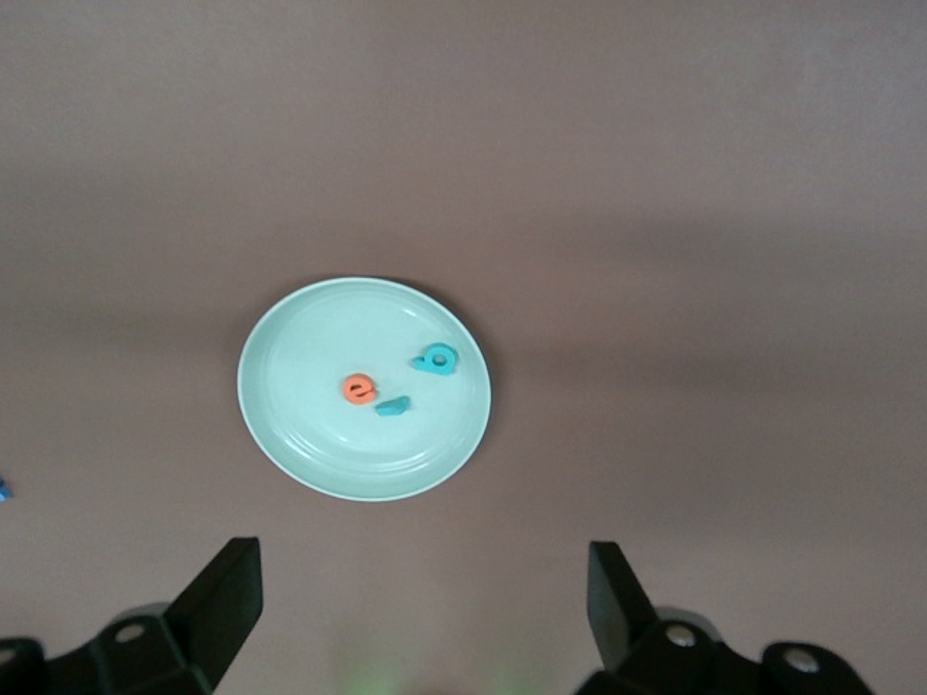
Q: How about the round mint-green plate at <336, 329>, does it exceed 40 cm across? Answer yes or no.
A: No.
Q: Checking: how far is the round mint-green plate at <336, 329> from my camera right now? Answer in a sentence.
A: The round mint-green plate at <336, 329> lies at roughly 44.2 cm from the camera.
